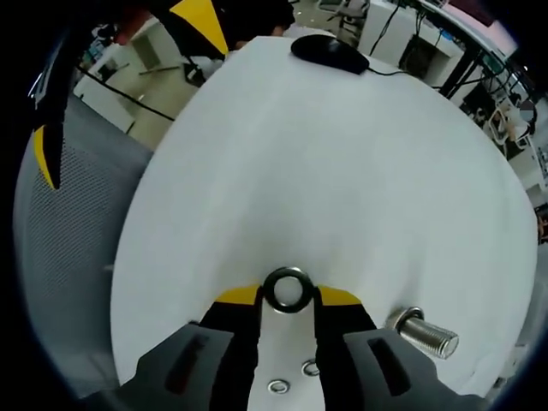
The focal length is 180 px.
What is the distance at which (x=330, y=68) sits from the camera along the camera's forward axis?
0.179 m

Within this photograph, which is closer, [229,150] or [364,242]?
[364,242]

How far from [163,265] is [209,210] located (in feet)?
0.212

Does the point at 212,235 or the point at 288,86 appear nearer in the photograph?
the point at 212,235

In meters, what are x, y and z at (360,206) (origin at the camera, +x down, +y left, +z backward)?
(-0.002, -0.062, -0.134)

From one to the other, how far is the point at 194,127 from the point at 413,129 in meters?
0.243

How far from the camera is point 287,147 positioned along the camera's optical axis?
14.8 cm

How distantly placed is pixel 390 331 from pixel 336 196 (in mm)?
104

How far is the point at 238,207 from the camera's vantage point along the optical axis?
0.448 feet

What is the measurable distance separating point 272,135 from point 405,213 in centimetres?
13.6

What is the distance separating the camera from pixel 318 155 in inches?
5.73

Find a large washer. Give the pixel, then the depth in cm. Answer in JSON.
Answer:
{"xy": [287, 272], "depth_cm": 12.3}

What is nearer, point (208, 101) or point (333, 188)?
point (333, 188)

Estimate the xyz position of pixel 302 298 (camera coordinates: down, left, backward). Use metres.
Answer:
(0.063, -0.016, -0.118)

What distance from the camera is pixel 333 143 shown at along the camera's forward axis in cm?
14.9

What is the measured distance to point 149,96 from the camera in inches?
39.73

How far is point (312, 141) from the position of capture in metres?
0.149

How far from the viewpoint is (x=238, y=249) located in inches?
5.08
